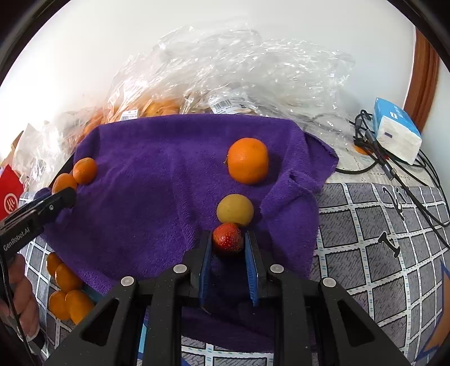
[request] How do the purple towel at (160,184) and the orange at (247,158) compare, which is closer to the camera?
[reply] The nearer one is the orange.
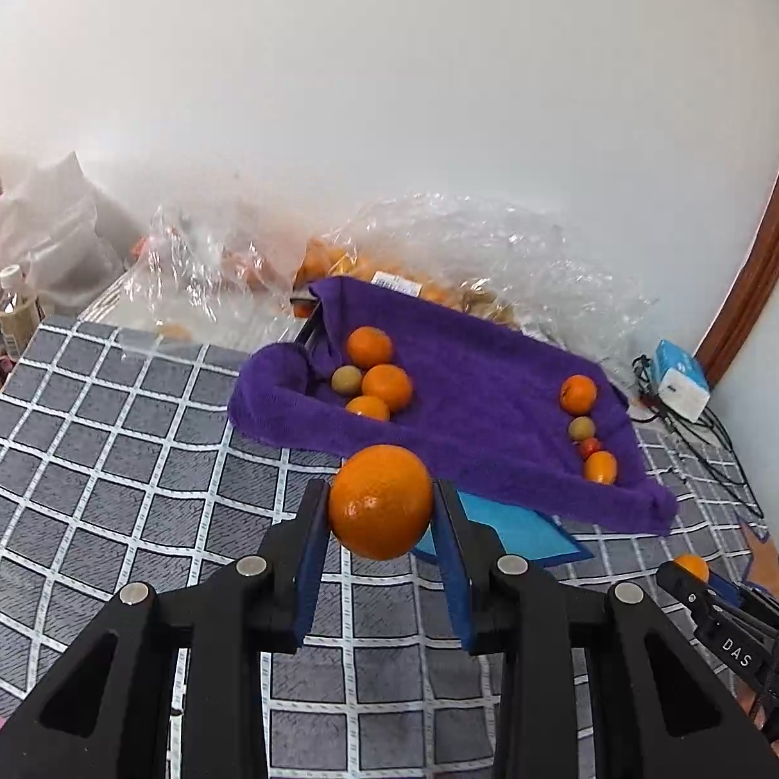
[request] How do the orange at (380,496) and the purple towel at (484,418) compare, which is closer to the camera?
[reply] The nearer one is the orange.
